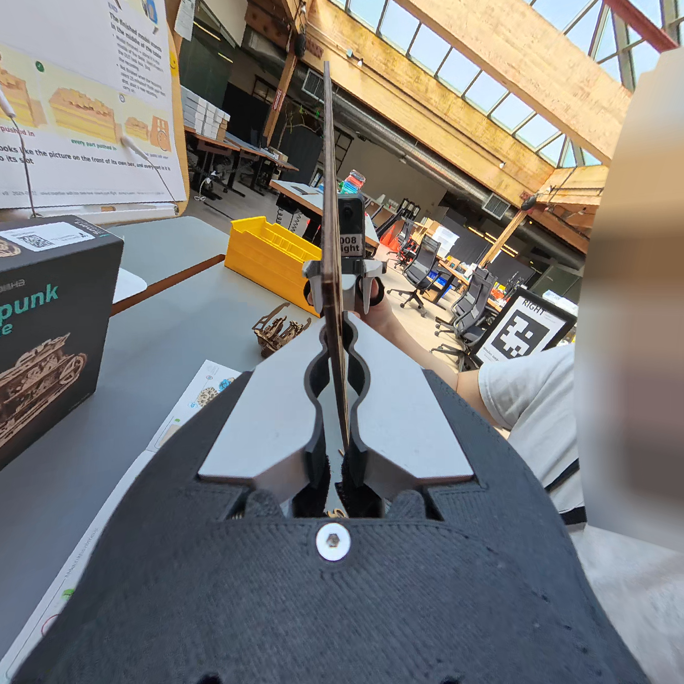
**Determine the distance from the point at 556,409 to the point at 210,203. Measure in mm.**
about 4238mm

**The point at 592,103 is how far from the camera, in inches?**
about 138.3in

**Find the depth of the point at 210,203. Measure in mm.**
about 3661mm

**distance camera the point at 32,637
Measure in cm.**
about 16.0cm

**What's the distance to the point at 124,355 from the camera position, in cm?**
about 34.3cm

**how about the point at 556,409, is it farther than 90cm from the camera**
no

